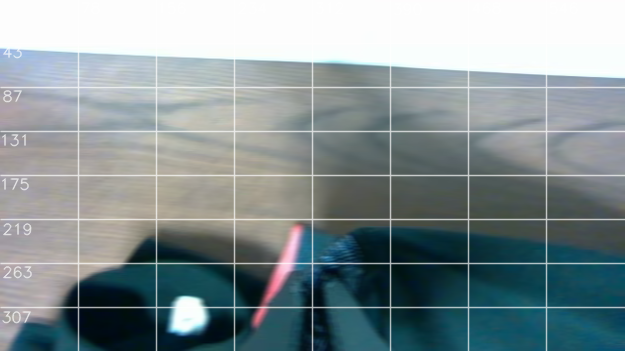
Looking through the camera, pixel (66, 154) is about 38.3 centimeters away.
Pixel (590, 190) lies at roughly 33.9 centimeters from the camera.
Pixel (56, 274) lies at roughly 33.2 centimeters from the camera.
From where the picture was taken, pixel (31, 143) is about 39.1 centimeters away.
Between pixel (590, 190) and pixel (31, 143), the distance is 65.5 centimeters.
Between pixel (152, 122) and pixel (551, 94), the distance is 49.2 centimeters.
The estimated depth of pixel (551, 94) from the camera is 38.3 centimeters.
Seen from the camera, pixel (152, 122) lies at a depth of 39.4 centimeters.
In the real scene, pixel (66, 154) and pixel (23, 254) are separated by 12.0 centimeters, point to point.
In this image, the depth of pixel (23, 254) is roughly 34.1 centimeters.
